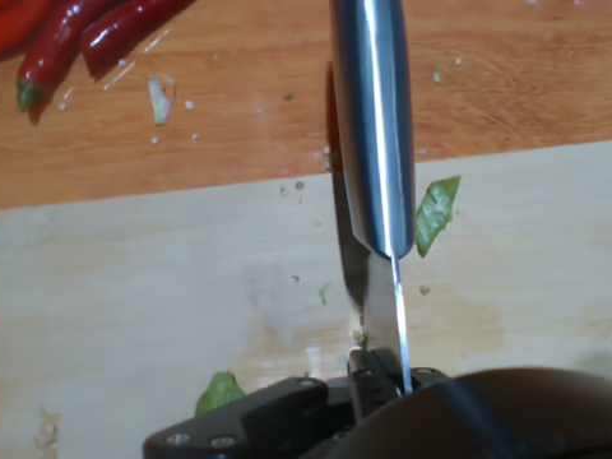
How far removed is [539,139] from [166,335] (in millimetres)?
190

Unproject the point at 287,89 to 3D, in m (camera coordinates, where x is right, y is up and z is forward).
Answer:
(-0.009, 0.068, 0.280)

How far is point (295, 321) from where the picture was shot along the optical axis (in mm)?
238

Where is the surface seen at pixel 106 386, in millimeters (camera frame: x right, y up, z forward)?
(-82, -64, 232)

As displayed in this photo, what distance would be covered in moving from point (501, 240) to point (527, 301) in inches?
1.05

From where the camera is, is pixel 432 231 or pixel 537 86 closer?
pixel 432 231

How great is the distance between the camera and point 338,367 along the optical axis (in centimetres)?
23.4

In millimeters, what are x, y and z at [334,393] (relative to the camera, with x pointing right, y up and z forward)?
(7, -40, 140)

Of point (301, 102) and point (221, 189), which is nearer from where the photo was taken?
point (221, 189)

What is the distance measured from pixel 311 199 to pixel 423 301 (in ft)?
0.21

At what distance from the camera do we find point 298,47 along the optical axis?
0.28 metres

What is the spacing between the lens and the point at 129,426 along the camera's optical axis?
9.03 inches

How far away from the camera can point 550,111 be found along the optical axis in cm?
27.7

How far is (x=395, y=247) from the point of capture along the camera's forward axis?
16.8 centimetres

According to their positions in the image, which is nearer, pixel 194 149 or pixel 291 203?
pixel 291 203

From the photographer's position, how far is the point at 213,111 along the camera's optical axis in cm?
27.8

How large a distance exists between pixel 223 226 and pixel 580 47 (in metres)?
0.19

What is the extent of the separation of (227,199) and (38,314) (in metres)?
0.09

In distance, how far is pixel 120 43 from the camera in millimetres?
278

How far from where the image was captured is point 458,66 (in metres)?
0.28

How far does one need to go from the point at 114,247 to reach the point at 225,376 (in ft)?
0.24
